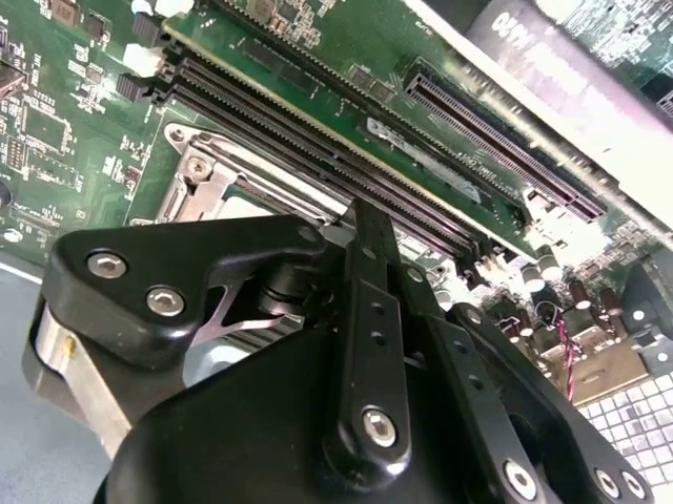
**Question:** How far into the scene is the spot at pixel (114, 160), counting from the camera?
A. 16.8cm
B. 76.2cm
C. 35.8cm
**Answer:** A

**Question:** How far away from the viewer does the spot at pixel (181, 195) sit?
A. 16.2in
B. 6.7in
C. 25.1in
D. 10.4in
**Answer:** B

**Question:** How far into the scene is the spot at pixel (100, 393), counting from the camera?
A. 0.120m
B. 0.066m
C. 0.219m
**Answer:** B

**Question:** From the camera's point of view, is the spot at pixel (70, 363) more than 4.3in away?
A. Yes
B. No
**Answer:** B

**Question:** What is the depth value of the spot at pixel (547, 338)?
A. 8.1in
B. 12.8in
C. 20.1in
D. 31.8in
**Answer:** A

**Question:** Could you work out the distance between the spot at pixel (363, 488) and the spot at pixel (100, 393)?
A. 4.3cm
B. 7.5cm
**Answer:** A

